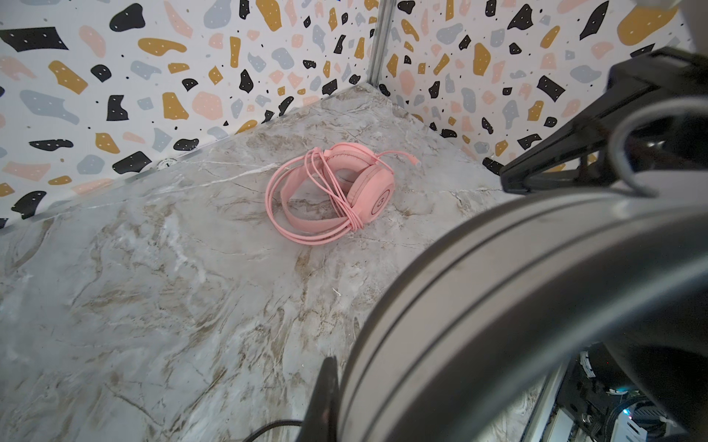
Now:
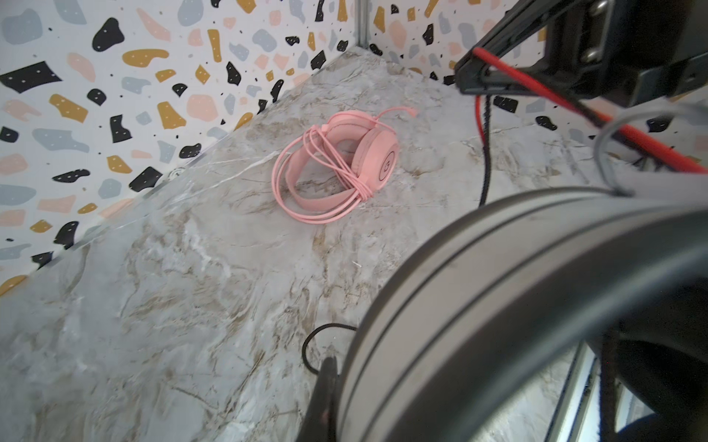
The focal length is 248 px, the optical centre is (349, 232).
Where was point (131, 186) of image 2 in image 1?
[114, 166]
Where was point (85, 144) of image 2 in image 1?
[75, 116]
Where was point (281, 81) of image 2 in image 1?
[291, 98]
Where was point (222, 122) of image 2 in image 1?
[225, 123]
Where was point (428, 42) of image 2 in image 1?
[433, 96]
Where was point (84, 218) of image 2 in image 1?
[54, 190]
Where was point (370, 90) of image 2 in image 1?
[374, 126]
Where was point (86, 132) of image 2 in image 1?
[80, 104]
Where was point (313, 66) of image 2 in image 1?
[324, 91]
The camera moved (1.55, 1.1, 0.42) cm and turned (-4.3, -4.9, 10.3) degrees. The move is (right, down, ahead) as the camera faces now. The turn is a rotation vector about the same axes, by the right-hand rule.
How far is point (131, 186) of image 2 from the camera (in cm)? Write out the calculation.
Match in image 1: (114, 166)
Lens distortion: small
With the camera's turn undone = (114, 166) rotated by (4.3, 4.9, -10.3) degrees = (139, 191)
Shift in x = 139 - 131 = 8 px, too small to triangulate
Depth by eye ≈ 48.4 cm
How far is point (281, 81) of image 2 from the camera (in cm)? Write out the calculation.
Match in image 1: (291, 98)
Lens distortion: small, but non-square pixels can throw off triangulation
Depth by eye ≈ 61.9 cm
